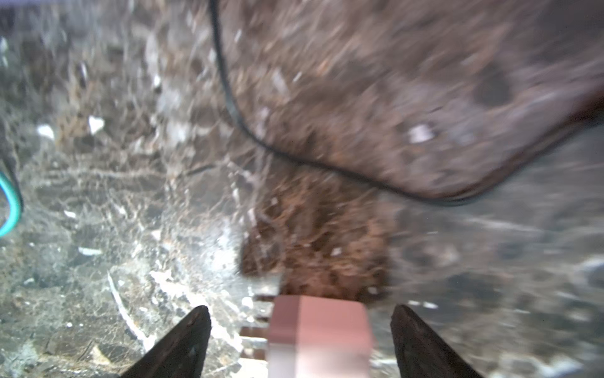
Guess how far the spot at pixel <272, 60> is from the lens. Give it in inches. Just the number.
3.5
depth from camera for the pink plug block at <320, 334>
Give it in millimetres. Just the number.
89
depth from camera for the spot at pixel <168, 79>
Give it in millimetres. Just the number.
94
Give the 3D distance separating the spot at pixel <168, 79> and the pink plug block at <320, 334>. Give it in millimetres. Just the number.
123
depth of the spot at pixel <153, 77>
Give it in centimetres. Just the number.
9.5
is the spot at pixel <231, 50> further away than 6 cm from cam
yes
